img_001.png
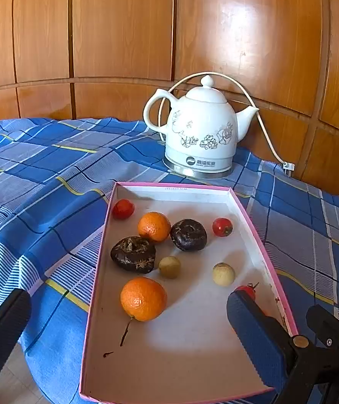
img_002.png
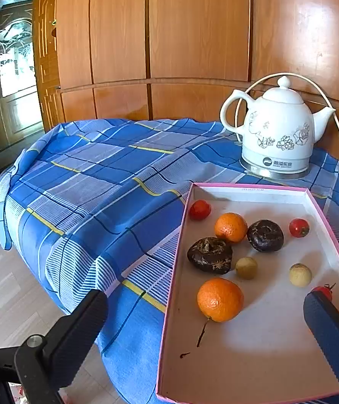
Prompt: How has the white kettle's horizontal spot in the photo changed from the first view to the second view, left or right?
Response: right

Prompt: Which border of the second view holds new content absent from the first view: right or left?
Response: left

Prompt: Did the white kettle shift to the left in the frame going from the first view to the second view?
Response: no

